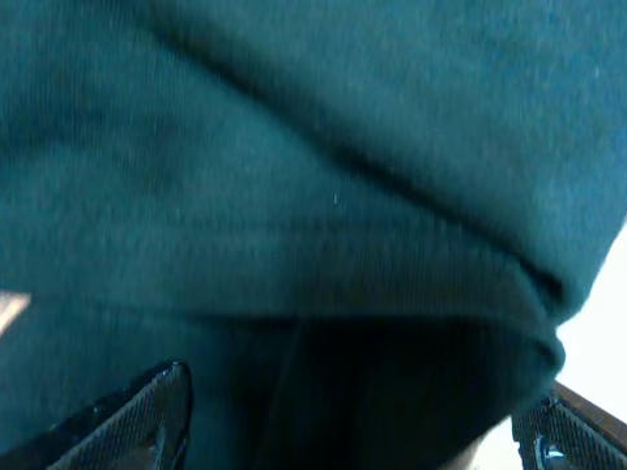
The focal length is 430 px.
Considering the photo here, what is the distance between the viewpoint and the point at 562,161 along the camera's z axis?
3.33 inches

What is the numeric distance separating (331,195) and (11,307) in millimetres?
76

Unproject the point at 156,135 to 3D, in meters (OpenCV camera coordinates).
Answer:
(-0.034, -0.022, 0.096)

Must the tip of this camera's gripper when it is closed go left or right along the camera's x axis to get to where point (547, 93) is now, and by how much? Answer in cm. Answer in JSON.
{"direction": "right", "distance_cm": 4.2}

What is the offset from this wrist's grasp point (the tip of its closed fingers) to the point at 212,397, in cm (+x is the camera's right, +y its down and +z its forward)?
(-3.0, 0.2, 0.0)

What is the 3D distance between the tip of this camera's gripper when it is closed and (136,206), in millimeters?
61

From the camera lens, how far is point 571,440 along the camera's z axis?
0.068 m

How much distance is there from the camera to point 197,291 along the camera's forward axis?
92mm

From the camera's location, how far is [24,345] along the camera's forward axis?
98 millimetres

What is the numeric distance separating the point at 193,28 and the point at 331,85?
0.032 m

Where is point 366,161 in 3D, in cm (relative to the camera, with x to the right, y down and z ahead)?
(1.1, -1.6, 9.0)

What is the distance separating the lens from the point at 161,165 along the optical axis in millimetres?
95

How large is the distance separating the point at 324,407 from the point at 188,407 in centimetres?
3.2

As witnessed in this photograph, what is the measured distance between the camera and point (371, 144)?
0.292ft

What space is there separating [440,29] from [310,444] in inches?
3.69

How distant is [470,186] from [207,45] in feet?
0.207

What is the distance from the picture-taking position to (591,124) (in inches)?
3.34

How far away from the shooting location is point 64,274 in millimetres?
95

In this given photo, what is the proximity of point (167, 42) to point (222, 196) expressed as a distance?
0.115 ft

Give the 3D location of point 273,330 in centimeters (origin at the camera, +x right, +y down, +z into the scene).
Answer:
(-0.8, 2.1, 9.4)

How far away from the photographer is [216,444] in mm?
95
